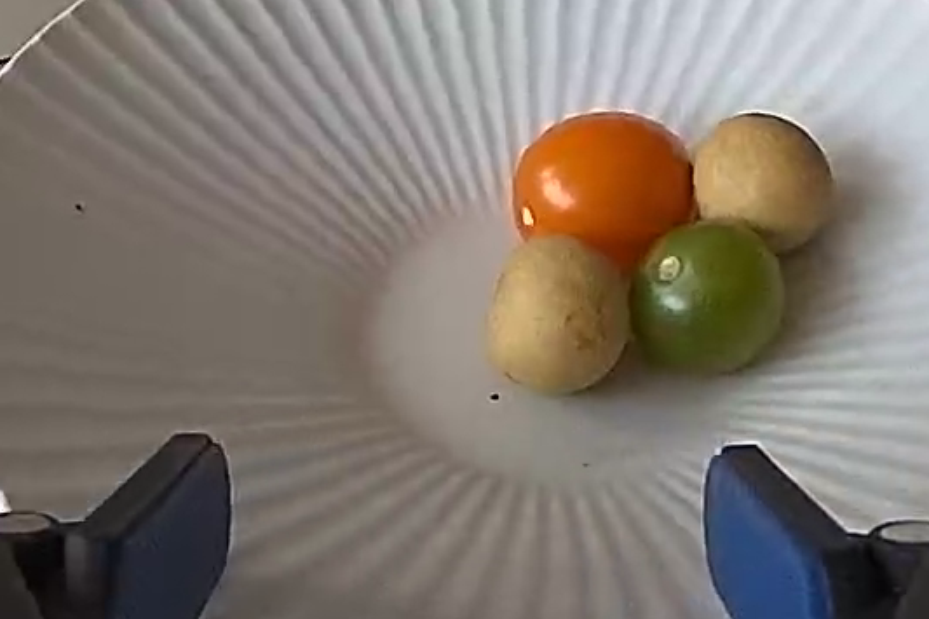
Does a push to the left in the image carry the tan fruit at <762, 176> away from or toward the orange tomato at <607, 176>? toward
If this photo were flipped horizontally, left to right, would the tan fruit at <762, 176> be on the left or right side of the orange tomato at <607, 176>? left
